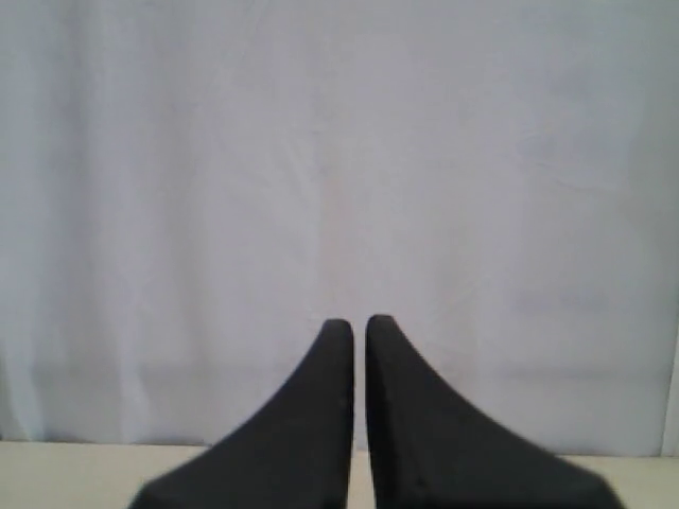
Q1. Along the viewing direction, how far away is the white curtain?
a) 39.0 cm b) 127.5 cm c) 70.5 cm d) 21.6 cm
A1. c

